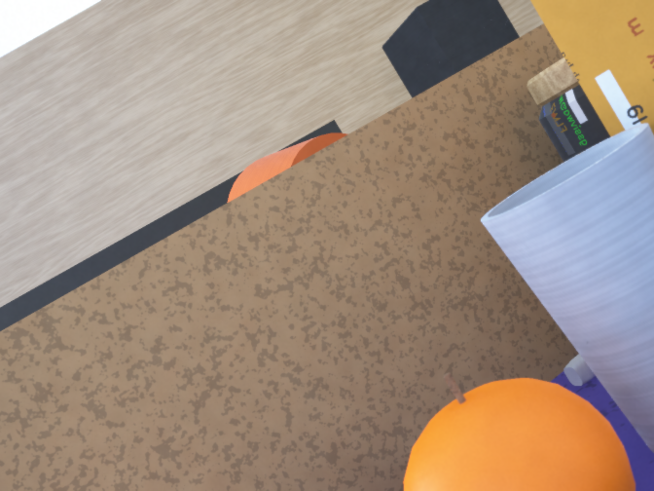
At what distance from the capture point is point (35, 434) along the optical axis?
1.173ft

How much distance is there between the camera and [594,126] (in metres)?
0.380

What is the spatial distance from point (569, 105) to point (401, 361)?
5.95 inches

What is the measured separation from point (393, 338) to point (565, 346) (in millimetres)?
102

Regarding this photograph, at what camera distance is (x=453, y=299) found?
427 millimetres

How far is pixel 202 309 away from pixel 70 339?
6.0 cm

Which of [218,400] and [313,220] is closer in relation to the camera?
[218,400]

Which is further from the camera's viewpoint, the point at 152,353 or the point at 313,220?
the point at 313,220

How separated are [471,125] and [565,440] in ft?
0.824

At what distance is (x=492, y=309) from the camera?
17.05 inches

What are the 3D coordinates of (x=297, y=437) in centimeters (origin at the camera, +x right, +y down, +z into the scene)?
(-1.4, 9.2, 39.1)

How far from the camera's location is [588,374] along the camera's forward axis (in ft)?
1.313

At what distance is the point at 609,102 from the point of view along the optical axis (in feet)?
1.018

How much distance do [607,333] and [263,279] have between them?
177 millimetres

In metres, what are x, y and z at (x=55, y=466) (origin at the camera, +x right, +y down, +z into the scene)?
(-0.117, 0.095, 0.358)

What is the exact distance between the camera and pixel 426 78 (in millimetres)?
2410

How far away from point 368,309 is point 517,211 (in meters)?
0.152

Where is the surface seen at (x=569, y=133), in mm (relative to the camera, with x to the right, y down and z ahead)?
(119, -54, 392)

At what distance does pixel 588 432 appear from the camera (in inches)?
9.15

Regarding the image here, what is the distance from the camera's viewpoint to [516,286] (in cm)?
43.9
